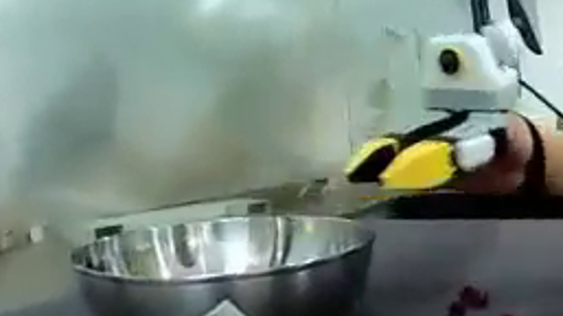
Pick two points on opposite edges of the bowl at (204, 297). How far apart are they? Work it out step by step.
Physical span ≈ 15.7 cm
Opposite edges: (93, 314), (364, 287)
Span in pixels = √((364 − 93)² + (314 − 287)²) = 272 px
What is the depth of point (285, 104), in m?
0.994
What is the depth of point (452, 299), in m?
0.420
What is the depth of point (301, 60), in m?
1.045
